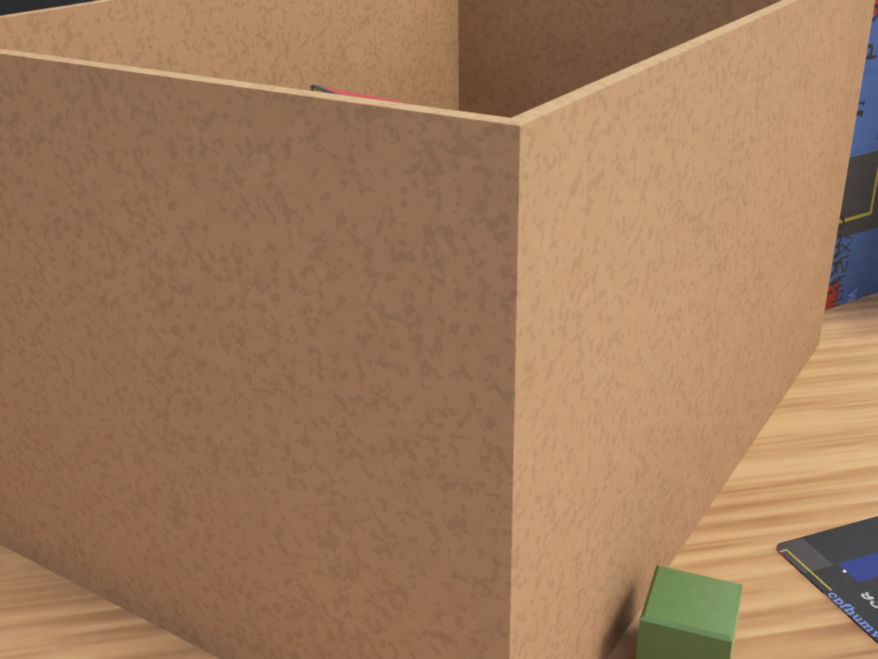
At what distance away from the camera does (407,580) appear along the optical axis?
239 millimetres

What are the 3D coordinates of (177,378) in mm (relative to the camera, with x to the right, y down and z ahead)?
(-67, 13, 259)

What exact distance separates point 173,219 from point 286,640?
119mm

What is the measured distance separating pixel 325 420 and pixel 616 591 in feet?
0.355

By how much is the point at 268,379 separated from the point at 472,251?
7.1 centimetres

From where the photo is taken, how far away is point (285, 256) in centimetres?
22.1

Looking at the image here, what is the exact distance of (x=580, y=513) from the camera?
24.9 centimetres

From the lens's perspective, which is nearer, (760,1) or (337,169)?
(337,169)

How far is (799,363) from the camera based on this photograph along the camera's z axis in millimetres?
447

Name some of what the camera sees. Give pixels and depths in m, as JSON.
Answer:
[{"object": "cube", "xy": [688, 617], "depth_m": 0.275}]

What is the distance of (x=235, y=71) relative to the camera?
389 millimetres

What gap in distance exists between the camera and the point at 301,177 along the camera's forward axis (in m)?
0.210

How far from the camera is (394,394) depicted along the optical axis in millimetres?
219

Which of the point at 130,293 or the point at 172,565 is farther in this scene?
the point at 172,565

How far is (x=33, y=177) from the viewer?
26.0 cm

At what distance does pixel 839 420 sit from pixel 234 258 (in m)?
0.285

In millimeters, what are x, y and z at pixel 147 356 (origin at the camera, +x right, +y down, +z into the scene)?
(-75, 7, 262)

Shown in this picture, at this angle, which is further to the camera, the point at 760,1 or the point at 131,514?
the point at 760,1
